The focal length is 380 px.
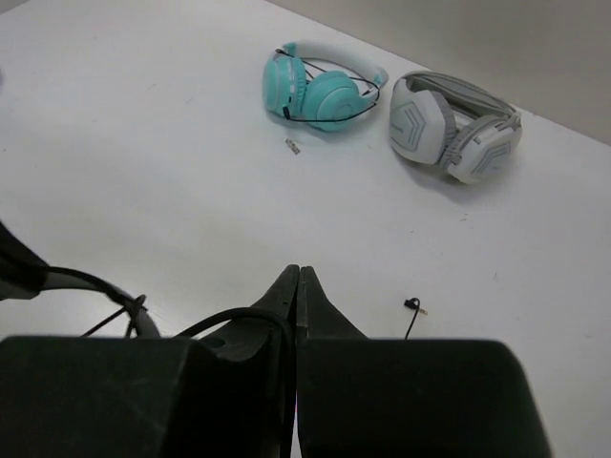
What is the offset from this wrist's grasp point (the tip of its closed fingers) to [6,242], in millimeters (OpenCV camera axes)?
(-136, -11, 21)

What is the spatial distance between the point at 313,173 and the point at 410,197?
138 mm

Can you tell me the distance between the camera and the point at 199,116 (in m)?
0.543

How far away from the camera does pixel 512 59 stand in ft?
1.993

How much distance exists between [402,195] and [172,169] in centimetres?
30.9

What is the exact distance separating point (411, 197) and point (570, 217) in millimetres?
239

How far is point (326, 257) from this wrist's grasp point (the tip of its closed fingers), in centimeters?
30.2

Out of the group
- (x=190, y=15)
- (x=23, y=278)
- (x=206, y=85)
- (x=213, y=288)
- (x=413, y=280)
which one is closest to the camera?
(x=23, y=278)

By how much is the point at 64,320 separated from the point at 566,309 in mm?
568

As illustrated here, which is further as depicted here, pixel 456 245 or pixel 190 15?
pixel 190 15

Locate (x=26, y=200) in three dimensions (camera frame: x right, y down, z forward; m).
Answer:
(-0.340, -0.030, 0.437)

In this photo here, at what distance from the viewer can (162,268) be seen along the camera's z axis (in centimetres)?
41.6

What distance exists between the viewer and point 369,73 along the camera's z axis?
611mm

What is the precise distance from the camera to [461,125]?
558 millimetres

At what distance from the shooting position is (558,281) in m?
0.476

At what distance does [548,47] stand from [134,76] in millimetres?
638

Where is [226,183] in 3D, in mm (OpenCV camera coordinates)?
(-113, -55, 488)

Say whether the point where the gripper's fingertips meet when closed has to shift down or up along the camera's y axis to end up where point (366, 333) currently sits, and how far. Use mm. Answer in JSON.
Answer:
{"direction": "down", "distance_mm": 98}

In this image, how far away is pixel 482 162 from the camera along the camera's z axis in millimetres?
470

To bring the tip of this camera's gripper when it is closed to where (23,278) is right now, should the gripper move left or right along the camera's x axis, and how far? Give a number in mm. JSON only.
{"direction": "left", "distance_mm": 136}

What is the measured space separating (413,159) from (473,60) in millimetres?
275

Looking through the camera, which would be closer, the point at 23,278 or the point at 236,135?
the point at 23,278

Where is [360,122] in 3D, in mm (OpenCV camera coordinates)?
(72, -161, 580)

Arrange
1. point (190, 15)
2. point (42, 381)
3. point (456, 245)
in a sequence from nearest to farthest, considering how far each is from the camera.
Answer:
point (42, 381)
point (456, 245)
point (190, 15)

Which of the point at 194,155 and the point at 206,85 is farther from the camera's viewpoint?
the point at 206,85

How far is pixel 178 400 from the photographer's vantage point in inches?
1.22

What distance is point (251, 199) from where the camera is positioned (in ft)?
1.574
